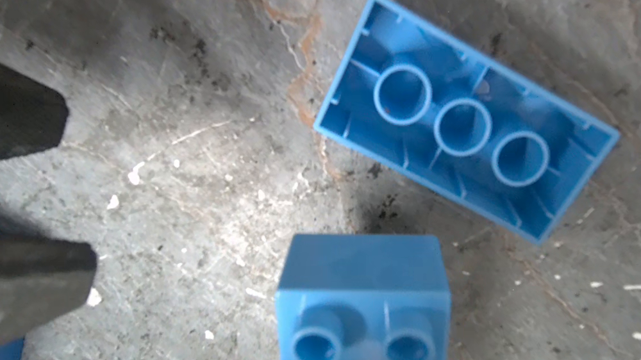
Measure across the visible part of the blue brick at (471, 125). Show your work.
Real span ≈ 6.3 cm
Edges: (343, 60), (584, 183)
Span in the image = √((584 − 343)² + (183 − 60)²) = 271 px
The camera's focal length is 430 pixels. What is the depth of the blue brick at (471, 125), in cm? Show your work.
Depth = focal length × real span / span in the image = 430 × 6.3 / 271 = 10.0 cm
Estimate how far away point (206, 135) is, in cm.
12.8
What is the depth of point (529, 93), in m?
0.10
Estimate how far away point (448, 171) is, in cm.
11.0
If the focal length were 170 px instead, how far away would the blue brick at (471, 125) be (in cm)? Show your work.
Depth = focal length × real span / span in the image = 170 × 6.3 / 271 = 4.0 cm
